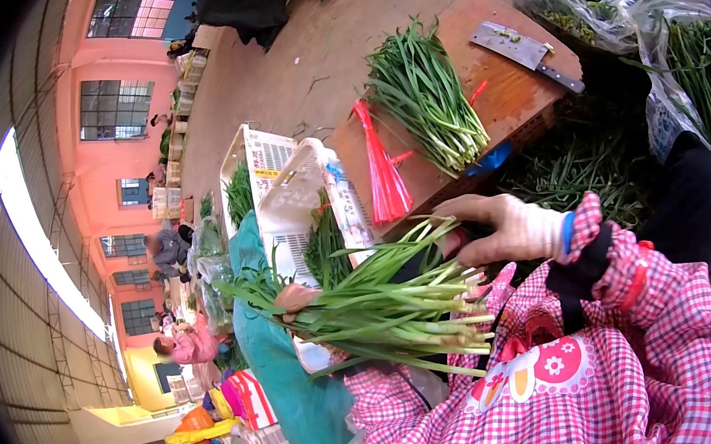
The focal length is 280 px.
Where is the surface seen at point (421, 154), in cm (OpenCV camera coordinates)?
(13.5, -14.3, 55.2)

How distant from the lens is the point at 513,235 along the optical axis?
0.791ft

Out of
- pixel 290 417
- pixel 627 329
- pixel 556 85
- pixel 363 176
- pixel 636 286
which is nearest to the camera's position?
pixel 636 286

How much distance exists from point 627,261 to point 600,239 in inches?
1.50

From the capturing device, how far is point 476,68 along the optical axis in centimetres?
47.6

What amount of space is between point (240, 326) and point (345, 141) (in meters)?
0.81

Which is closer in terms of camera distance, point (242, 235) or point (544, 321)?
point (544, 321)

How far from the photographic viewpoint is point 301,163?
86.2 centimetres

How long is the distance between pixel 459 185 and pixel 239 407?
2175 mm

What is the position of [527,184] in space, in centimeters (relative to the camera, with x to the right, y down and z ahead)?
(38.3, -9.0, 52.8)

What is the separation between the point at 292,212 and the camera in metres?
1.09

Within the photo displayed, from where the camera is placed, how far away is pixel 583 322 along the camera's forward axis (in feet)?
0.86

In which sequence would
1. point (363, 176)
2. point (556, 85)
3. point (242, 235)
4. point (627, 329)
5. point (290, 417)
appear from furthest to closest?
point (242, 235)
point (290, 417)
point (363, 176)
point (556, 85)
point (627, 329)

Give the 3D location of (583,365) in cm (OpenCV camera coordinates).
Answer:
(22.7, 14.3, 17.7)

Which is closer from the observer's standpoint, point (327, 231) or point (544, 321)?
point (544, 321)

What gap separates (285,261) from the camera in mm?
1011

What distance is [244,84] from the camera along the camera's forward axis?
199.7 cm

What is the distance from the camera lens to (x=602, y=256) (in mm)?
186

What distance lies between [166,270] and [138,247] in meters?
4.01

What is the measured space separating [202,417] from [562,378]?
9.219 ft

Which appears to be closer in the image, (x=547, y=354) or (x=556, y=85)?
(x=547, y=354)

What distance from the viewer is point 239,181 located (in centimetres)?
121.0

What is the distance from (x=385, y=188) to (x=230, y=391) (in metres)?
2.05
